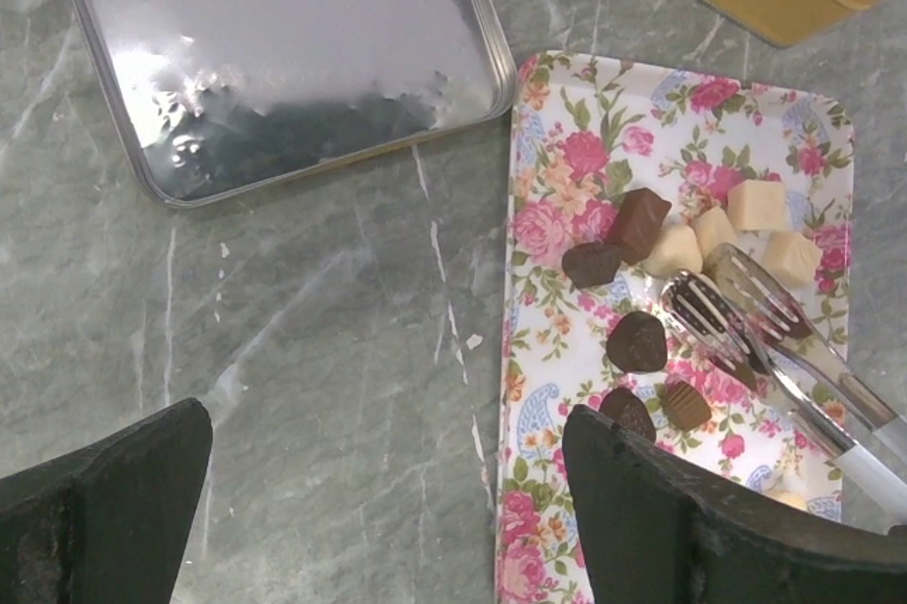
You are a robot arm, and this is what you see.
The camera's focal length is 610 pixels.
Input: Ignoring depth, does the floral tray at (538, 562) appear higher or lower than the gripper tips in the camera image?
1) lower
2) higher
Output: 1
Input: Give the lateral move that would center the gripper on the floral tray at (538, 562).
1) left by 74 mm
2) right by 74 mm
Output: 2
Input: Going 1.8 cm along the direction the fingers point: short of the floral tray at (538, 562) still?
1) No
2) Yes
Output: 2
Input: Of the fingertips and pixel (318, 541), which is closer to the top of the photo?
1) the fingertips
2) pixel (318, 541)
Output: 1
